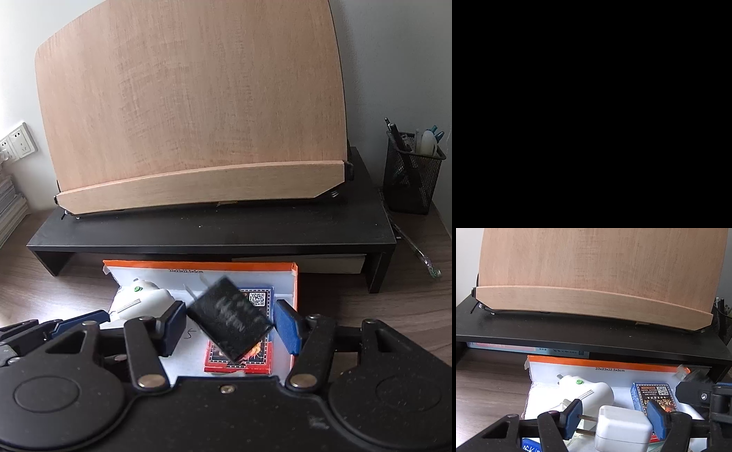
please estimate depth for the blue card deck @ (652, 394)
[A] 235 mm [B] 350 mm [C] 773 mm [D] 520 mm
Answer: A
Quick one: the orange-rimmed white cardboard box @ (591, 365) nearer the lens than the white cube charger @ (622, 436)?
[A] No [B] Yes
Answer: A
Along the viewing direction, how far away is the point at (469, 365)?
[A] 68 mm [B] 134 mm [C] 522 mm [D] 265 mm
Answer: D
